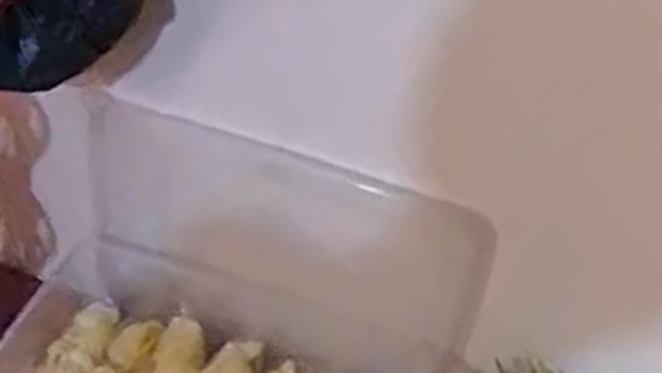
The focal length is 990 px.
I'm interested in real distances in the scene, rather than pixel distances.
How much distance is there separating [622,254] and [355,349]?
0.264 meters

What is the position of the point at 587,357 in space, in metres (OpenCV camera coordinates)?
(0.211, 0.142, 0.859)

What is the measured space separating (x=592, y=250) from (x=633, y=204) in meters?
0.049

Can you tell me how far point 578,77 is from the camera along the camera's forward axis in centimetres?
77.4

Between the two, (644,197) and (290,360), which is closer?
(644,197)

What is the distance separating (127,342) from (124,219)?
121mm

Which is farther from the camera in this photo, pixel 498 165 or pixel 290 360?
pixel 290 360

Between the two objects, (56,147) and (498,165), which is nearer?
(498,165)

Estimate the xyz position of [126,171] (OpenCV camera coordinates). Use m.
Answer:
(-0.195, -0.014, 0.926)

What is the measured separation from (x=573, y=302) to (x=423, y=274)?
0.411 ft

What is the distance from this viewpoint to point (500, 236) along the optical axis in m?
0.835

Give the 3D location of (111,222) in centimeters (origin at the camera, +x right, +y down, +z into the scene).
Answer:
(-22.0, 3.6, 97.4)

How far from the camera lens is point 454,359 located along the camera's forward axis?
899 mm

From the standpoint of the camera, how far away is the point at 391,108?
83.8 cm

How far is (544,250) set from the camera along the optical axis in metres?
0.829

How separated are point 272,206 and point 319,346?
0.152 meters

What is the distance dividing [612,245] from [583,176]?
0.061m

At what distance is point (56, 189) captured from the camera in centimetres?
96.4

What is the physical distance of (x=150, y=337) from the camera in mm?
945

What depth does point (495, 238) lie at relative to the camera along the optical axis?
0.837 meters

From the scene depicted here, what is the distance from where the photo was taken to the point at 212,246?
3.138 feet
